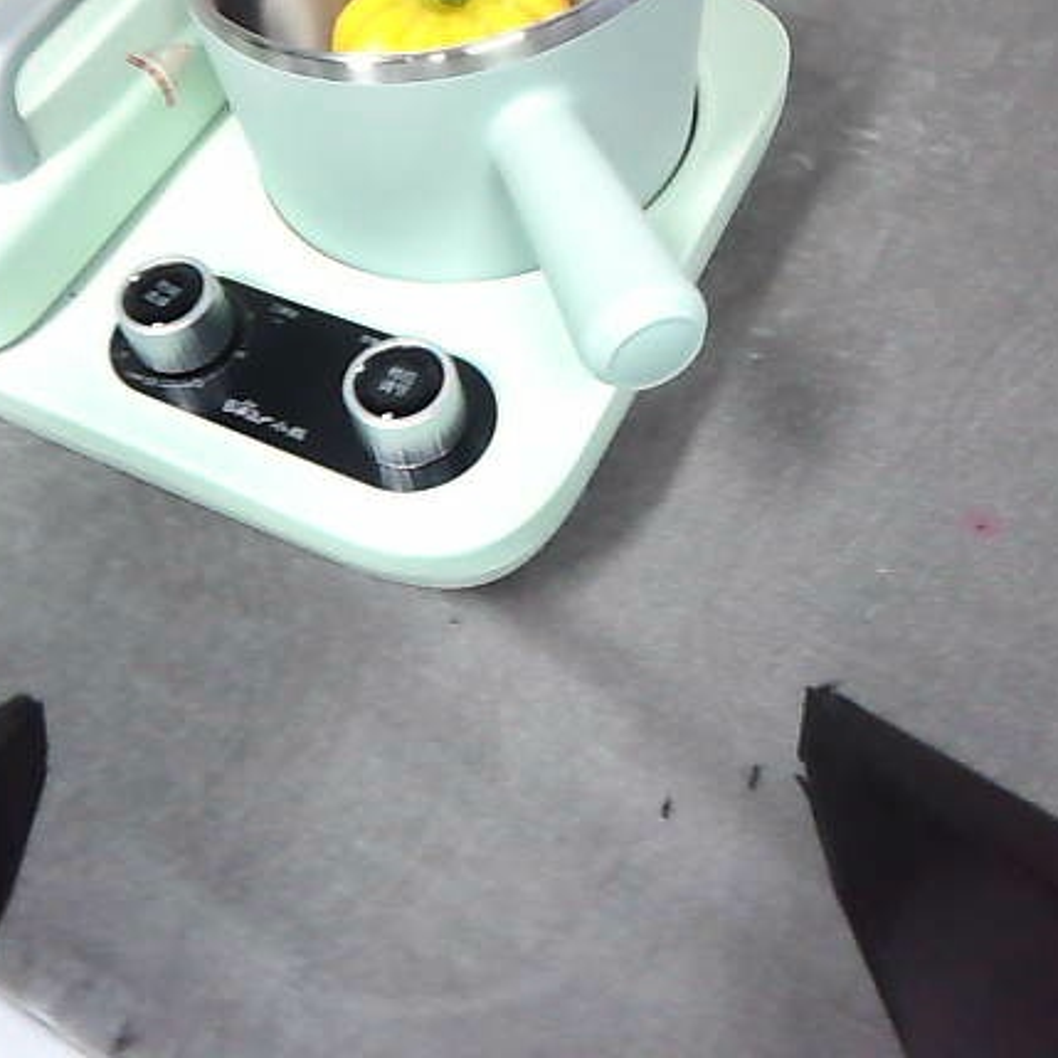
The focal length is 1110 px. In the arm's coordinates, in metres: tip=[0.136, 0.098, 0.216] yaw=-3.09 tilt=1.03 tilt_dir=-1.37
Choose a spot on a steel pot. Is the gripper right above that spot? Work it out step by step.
Steel pot: at (514, 151)
Spot straight below the gripper: (597, 1051)
Error right in the picture ≈ 0.006 m (measured in the arm's xy plane; from this camera angle, the point appears left of the landing spot)
Error up in the picture ≈ 0.193 m
Picture right, in the arm's axes = (cos(yaw), sin(yaw)) = (cos(-3.09), sin(-3.09)) = (-0.999, -0.052)
Picture up, in the arm's axes = (-sin(yaw), cos(yaw)) = (0.052, -0.999)
Move = error right · picture right + error up · picture up = 0.006 · (-0.999, -0.052) + 0.193 · (0.052, -0.999) = (0.004, -0.193) m
New position = tip + move = (0.136, 0.098) + (0.004, -0.193) = (0.140, -0.095) m
Distance to move = √(0.004² + (-0.193)²) = 0.193 m
Lined up (within 0.02 m)? 0.193 ≥ 0.02, so no
